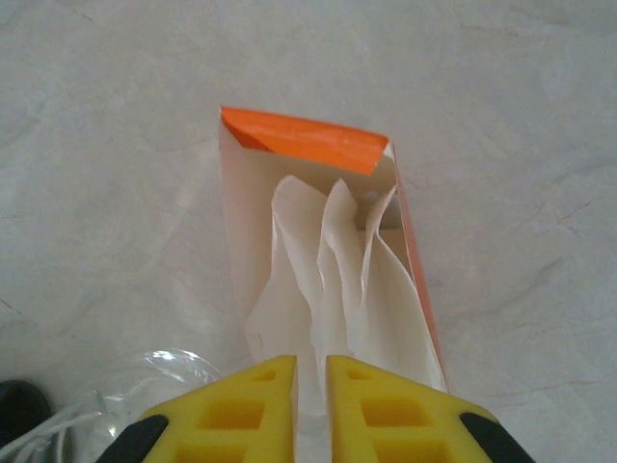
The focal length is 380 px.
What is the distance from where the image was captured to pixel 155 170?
0.249m

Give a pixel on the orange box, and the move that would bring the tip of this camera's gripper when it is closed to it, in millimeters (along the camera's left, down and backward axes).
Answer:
[307,145], offset (1, -61, -18)

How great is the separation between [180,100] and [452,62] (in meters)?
0.179

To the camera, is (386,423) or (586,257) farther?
(586,257)

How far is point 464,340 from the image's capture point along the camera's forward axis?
0.221 meters

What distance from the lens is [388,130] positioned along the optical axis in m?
0.238

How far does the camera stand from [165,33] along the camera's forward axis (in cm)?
25.9

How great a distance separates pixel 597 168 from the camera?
225 millimetres

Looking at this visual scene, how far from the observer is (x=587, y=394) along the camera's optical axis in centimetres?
21.3

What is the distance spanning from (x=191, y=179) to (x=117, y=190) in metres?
0.051

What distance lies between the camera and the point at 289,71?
248 millimetres

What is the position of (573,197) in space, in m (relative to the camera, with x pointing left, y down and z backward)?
(-0.161, -0.021, -0.224)

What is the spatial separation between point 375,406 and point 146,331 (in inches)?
8.05

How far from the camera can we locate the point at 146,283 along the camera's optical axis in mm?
241

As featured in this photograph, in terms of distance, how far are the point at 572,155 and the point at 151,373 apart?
290mm

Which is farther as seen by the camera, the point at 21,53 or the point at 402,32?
the point at 21,53

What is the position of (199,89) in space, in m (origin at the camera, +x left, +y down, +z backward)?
(0.070, -0.096, -0.252)

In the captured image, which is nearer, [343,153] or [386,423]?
[386,423]
